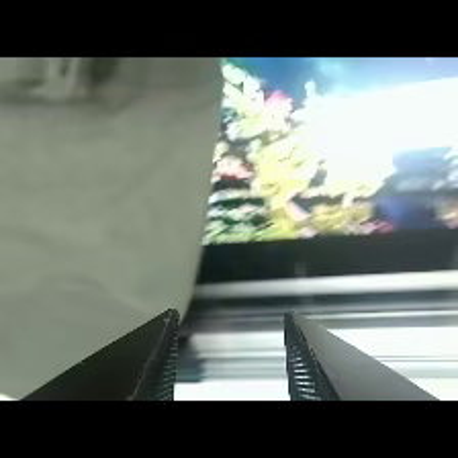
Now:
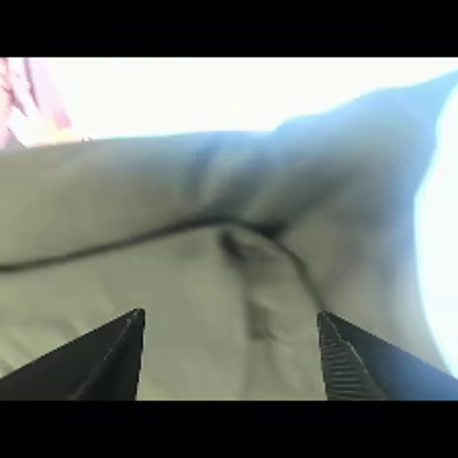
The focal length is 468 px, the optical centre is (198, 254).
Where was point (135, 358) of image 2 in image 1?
on the gripper
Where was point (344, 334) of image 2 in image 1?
on the gripper
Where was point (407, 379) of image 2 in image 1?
on the gripper
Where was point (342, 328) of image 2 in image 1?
on the gripper
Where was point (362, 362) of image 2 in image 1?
on the gripper
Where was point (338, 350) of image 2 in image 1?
on the gripper
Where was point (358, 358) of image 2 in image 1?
on the gripper
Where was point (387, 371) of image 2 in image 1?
on the gripper
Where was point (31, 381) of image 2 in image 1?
on the gripper
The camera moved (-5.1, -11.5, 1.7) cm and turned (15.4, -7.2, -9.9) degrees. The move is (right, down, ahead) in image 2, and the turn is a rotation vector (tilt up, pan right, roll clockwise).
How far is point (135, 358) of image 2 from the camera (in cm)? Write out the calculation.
In image 1: it moves with the camera, so can't triangulate
Depth ≈ 15.7 cm
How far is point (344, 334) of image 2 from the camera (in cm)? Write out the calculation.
In image 1: it moves with the camera, so can't triangulate
Depth ≈ 14.4 cm
